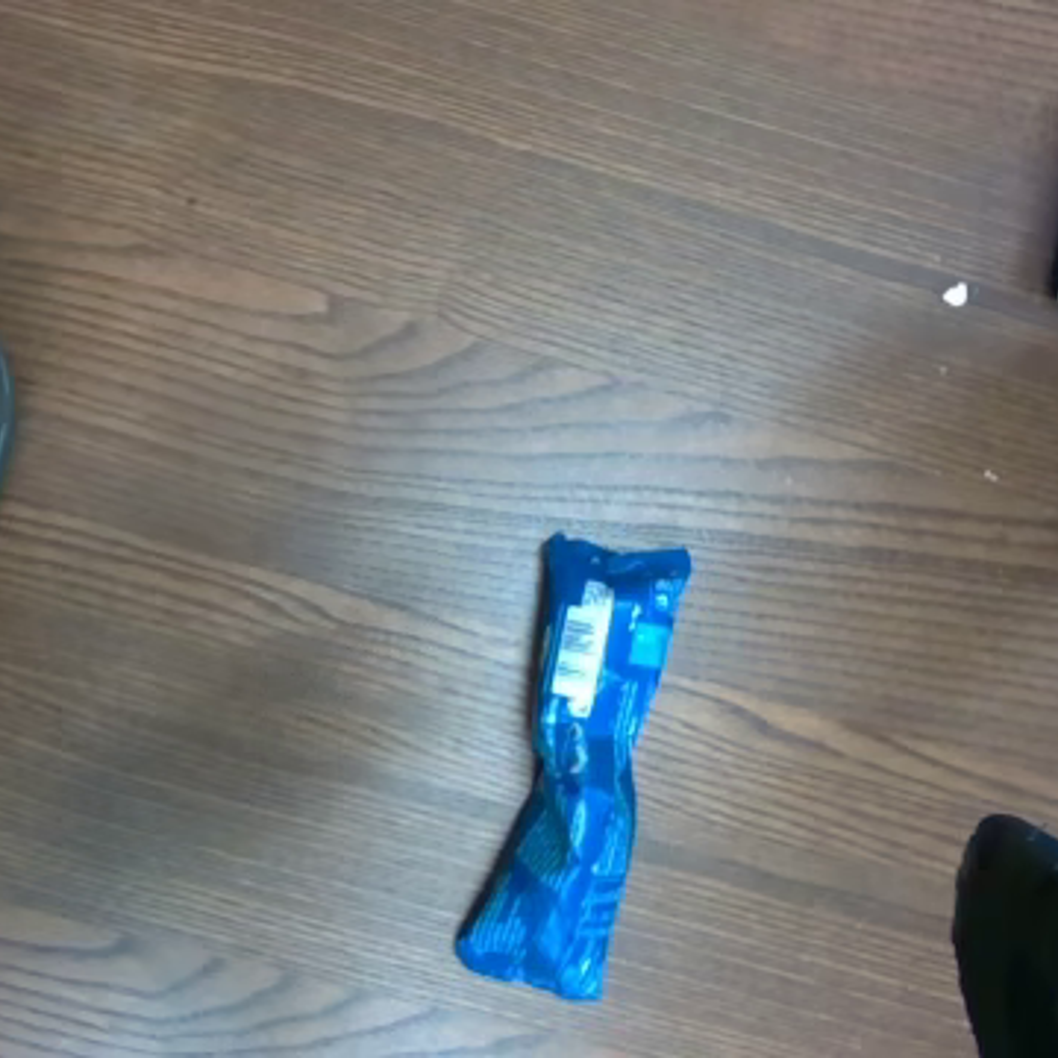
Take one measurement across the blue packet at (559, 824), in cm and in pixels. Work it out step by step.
Real size ~ 18.0 cm
Opposite edges: (525, 983), (618, 555)
Apparent size = sqrt((618 - 525)**2 + (983 - 555)**2) = 438 px
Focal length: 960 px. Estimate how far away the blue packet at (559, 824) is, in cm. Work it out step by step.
Depth = focal length * real size / apparent size = 960 * 18.0 / 438 = 39.5 cm
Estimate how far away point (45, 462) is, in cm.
40.3
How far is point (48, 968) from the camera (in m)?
0.39
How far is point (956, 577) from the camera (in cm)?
43.3
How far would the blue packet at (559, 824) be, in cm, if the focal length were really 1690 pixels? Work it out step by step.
Depth = focal length * real size / apparent size = 1690 * 18.0 / 438 = 69.5 cm
